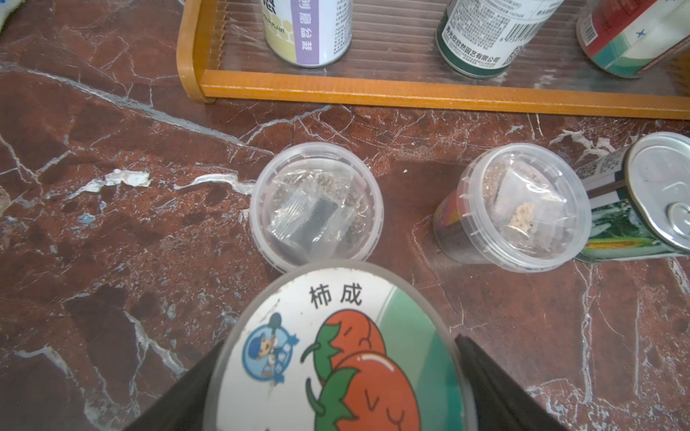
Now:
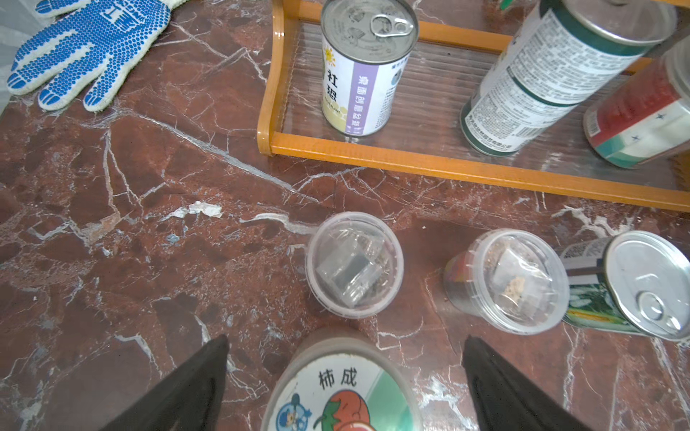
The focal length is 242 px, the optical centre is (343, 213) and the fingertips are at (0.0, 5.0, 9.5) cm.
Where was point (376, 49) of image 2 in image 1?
out of view
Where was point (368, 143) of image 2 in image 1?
[328, 74]
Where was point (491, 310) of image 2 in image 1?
[497, 246]
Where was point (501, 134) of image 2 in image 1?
[487, 41]
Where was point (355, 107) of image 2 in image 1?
[301, 16]
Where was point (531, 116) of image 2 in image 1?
[523, 4]
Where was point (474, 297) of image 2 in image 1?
[474, 234]
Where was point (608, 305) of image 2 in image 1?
[634, 225]
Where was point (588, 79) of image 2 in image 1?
out of view
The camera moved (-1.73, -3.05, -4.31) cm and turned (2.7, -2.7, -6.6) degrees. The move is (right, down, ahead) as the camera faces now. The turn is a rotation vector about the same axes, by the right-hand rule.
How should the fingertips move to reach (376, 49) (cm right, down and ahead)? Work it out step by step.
In image 1: out of view, so can't triangulate
Depth ≈ 17.7 cm
Right of the camera ≈ 2.4 cm
Down from the camera ≈ -11.3 cm
Offset = (right, down, depth) - fingertips = (2.4, -11.3, 17.7) - (0.0, 5.0, 9.5) = (2.4, -16.3, 8.2) cm
Between the fingers? no
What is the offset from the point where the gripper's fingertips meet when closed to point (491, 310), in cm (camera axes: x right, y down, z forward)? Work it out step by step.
In image 1: (497, 246)
Lens distortion: small, but non-square pixels can throw off triangulation
Depth ≈ 16.5 cm
Right of the camera ≈ 10.1 cm
Down from the camera ≈ 6.1 cm
Offset = (right, down, depth) - fingertips = (10.1, 6.1, 16.5) - (0.0, 5.0, 9.5) = (10.1, 1.1, 7.0) cm
Between the fingers? no
